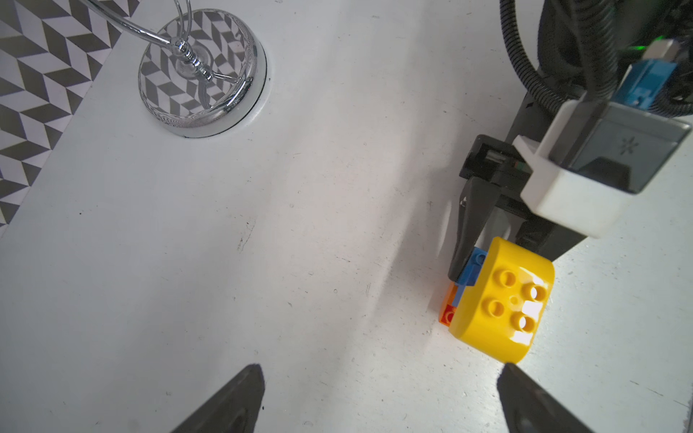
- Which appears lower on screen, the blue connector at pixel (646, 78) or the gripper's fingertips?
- The gripper's fingertips.
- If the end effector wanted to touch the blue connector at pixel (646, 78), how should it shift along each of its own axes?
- Right 0.111 meters, up 0.095 meters and forward 0.049 meters.
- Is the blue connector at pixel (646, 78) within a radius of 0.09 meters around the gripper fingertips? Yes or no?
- No.
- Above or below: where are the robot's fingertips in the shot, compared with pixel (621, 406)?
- Above.
